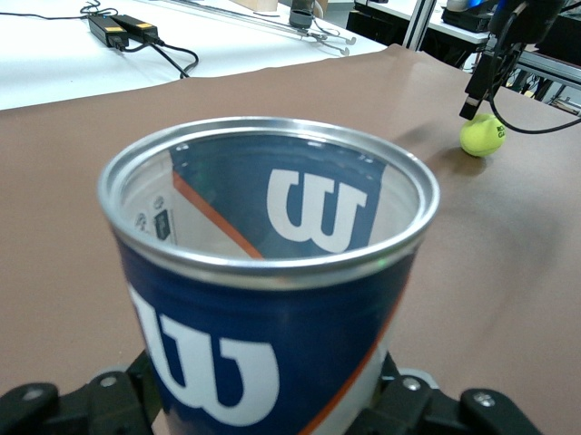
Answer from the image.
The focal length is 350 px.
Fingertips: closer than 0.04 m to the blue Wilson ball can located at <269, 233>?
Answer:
No.
